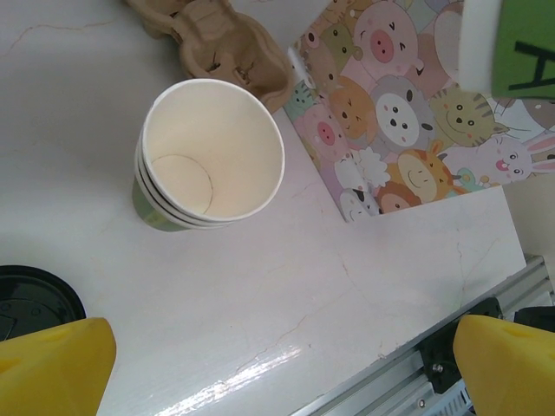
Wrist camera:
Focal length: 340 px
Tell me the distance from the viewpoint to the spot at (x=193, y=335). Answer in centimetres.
30.9 centimetres.
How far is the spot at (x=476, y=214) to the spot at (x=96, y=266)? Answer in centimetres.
57.5 centimetres.
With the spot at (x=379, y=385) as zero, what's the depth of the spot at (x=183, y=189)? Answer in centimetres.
-11.1 centimetres.
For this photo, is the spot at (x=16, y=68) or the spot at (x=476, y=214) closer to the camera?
The spot at (x=16, y=68).
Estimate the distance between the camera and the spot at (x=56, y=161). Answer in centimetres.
28.1 centimetres.
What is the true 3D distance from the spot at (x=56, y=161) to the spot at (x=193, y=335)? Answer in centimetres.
19.1 centimetres.
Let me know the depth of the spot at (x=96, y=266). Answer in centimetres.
28.1 centimetres.
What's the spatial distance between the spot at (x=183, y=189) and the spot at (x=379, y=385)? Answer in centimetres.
32.5 centimetres.
